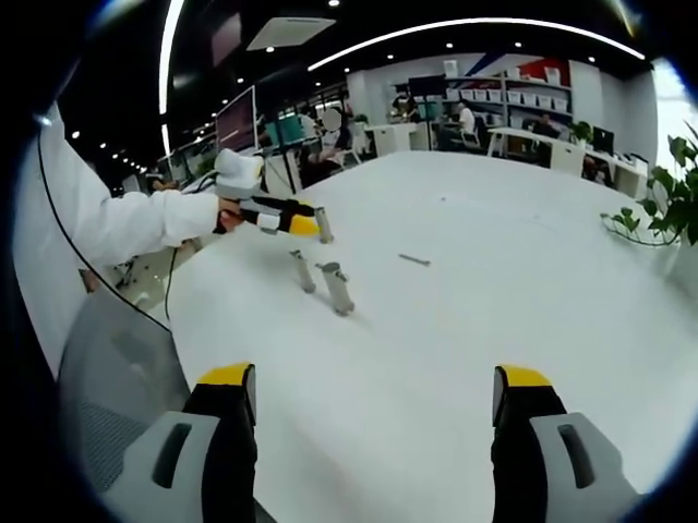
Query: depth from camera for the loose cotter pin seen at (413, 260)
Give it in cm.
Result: ~33.3 centimeters
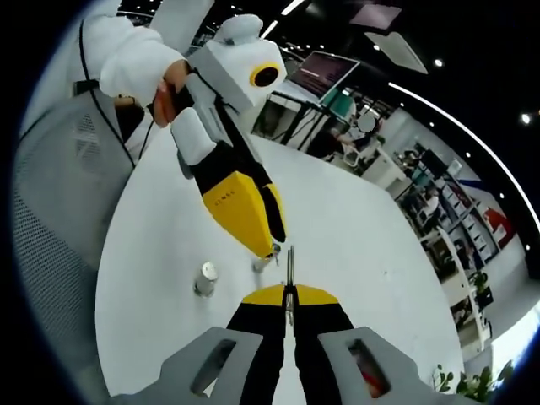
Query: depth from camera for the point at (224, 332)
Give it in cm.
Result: ~5.6 centimeters
